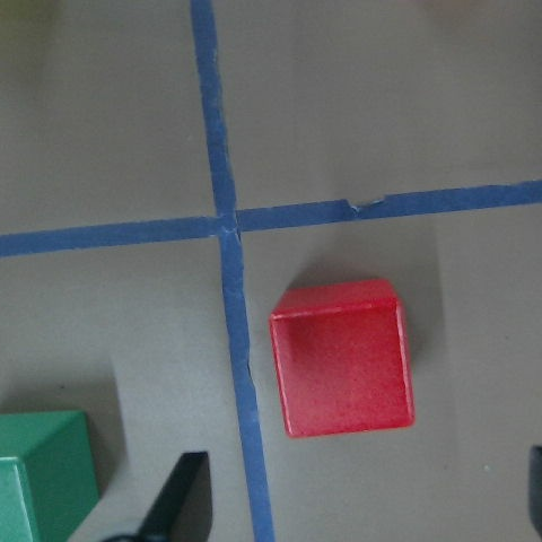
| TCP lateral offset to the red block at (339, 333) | 0.8 centimeters to the left. |
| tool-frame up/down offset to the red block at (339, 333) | 3.1 centimeters up. |
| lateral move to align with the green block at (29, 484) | 12.9 centimeters to the left. |
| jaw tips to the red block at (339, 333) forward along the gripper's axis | 3.5 centimeters. |
